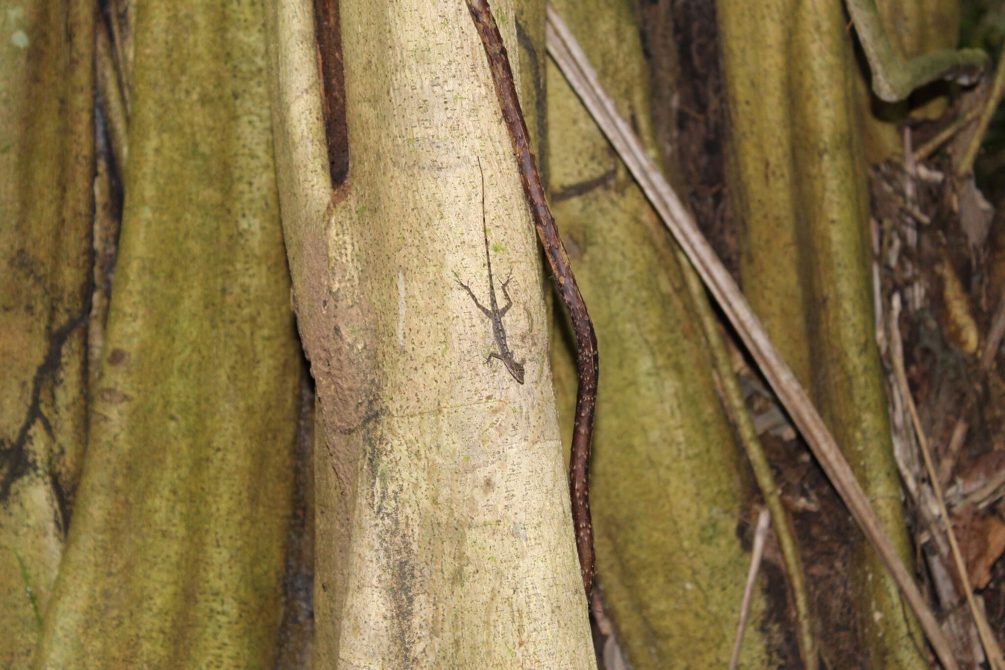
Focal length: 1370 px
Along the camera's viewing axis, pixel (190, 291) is 115.2 cm out.
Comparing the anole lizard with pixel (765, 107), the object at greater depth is pixel (765, 107).
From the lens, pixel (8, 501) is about 115.8 cm away.
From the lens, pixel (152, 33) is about 115.0 cm away.
